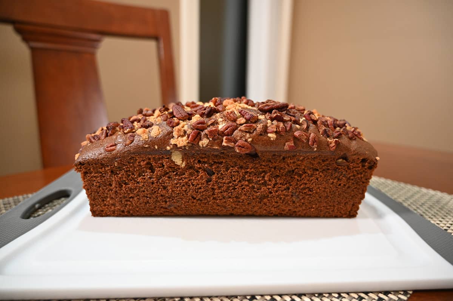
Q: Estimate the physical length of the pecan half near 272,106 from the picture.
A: 2.4 centimetres.
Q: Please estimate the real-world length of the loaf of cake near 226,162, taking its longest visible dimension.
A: 22.9 centimetres.
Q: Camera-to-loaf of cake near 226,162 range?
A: 26.3 centimetres.
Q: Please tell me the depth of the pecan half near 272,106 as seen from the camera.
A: 27.0 centimetres.
